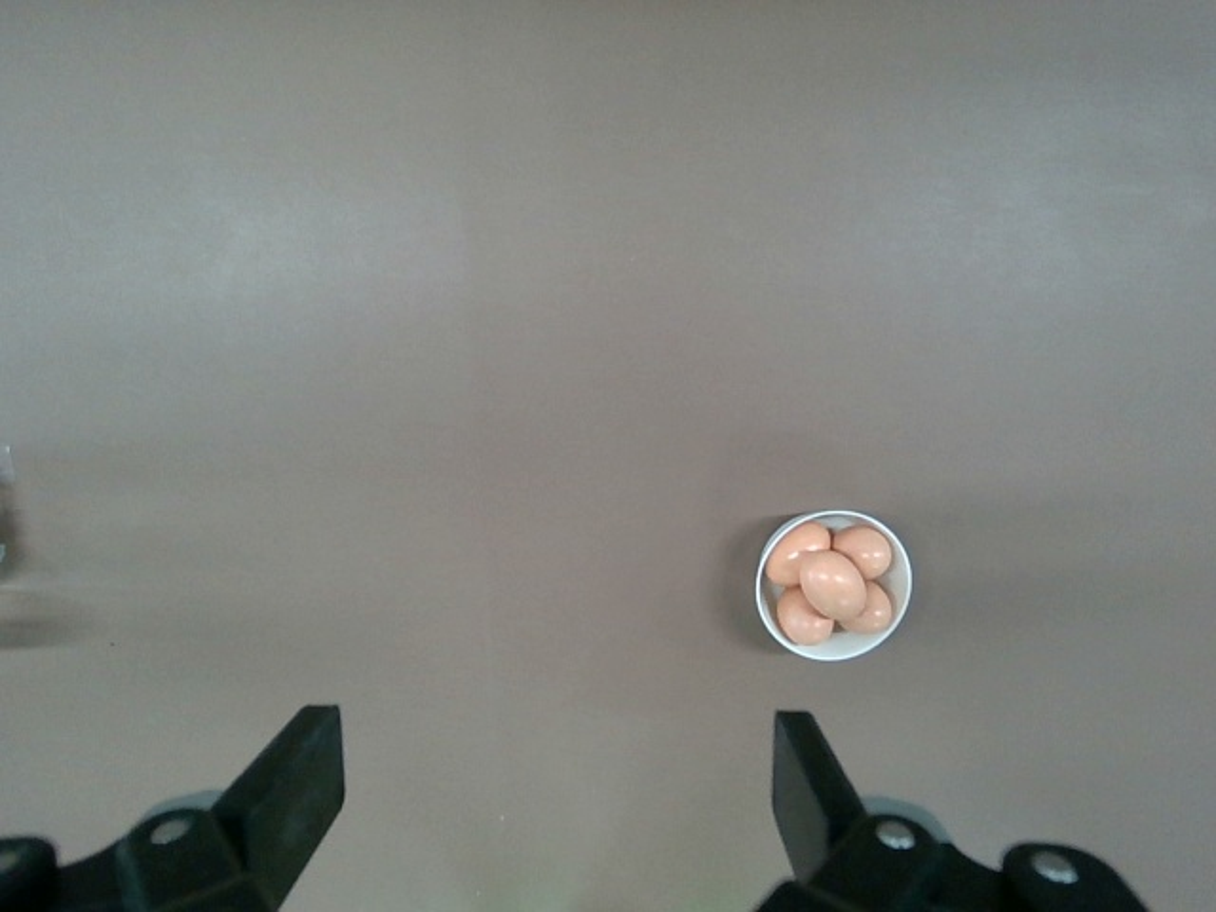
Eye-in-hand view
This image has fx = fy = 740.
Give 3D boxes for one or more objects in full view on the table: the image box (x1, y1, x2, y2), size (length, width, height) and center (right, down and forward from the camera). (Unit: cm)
white bowl: [756, 511, 912, 661], [11.6, 10.8, 4.0], [17.4, 10.1, 57.9] cm

